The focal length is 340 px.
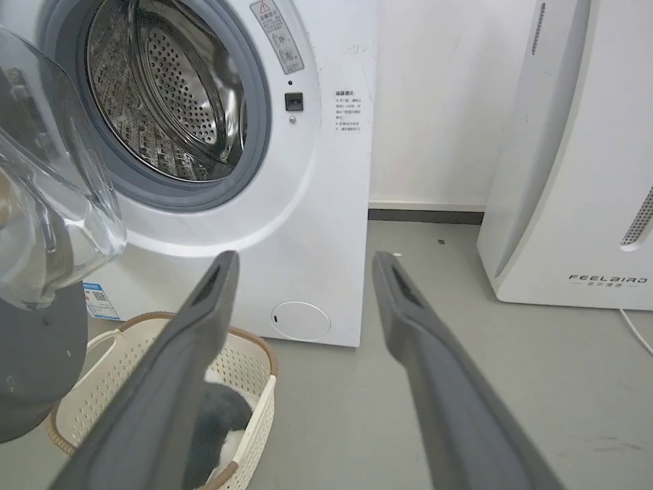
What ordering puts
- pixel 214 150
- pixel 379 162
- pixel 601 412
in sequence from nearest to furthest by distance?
pixel 601 412, pixel 214 150, pixel 379 162

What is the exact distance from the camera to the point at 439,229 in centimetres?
103.6

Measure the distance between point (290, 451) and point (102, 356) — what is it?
13.29 inches

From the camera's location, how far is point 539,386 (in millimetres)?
619

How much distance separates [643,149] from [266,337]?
2.284 feet

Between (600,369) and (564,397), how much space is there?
10.6 centimetres

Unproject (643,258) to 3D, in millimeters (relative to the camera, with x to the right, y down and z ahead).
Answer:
(583, 24, 642)

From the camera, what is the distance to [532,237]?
64.9 cm

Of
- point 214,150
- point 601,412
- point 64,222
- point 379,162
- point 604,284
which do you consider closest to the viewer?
point 64,222

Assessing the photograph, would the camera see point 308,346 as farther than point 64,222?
Yes

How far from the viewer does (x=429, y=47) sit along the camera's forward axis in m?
0.777

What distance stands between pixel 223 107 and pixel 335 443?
73.6 centimetres

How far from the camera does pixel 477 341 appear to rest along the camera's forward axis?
2.298ft

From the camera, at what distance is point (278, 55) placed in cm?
38.3

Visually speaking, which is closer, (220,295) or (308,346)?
(220,295)

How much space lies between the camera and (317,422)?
0.568 m

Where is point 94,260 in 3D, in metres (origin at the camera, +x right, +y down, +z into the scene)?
(-0.212, 0.014, 0.288)

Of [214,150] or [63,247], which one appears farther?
[214,150]

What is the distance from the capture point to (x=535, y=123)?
59.3cm

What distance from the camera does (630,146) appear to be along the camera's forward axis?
520 millimetres

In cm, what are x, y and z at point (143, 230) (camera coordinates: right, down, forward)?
(-32.0, -2.6, 56.0)

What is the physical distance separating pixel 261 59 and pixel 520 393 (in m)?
0.674

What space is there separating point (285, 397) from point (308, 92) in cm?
50.2
